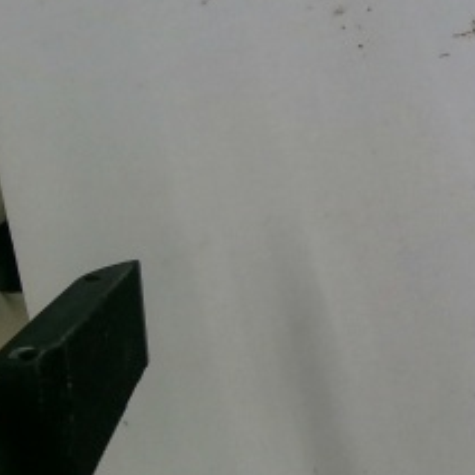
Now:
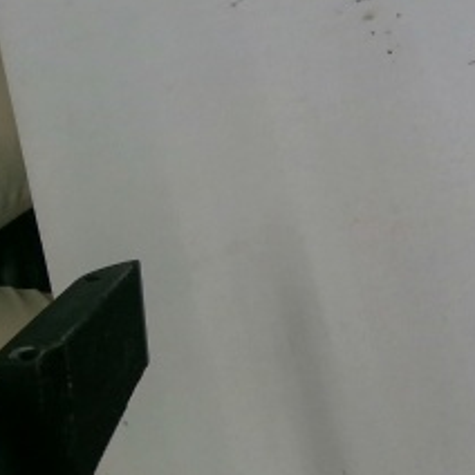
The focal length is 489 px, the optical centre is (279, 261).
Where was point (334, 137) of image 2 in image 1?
[306, 133]
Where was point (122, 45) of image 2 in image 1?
[93, 45]
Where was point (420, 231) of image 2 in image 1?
[391, 225]
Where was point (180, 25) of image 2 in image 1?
[151, 24]
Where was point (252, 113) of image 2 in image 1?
[223, 110]
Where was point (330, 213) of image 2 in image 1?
[301, 209]
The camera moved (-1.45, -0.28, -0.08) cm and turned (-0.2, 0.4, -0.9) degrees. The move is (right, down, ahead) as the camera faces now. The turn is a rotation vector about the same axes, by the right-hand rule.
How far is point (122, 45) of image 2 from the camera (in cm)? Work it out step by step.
Match in image 1: (93, 45)
Lens distortion: small
Without the rotation = (93, 45) rotated by (0.2, -0.4, 0.9) degrees = (92, 39)
Disparity in x = 92 - 122 = -30 px
Pixels from centre = 92 - 279 = -187 px
Depth = (focal length * move right - pixels from centre * move ahead) / disparity = (489 * (-1.45) - (-187) * (-0.08)) / (-30) = (-709.05 - 14.96) / (-30) = -724.01 / (-30) = 24.1 cm
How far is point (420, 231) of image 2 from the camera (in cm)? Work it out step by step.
Match in image 1: (391, 225)
Lens distortion: small
Without the rotation = (391, 225) rotated by (0.2, -0.4, 0.9) degrees = (388, 225)
Disparity in x = 388 - 420 = -32 px
Pixels from centre = 388 - 279 = 109 px
Depth = (focal length * move right - pixels from centre * move ahead) / disparity = (489 * (-1.45) - 109 * (-0.08)) / (-32) = (-709.05 - (-8.72)) / (-32) = -700.33 / (-32) = 21.9 cm
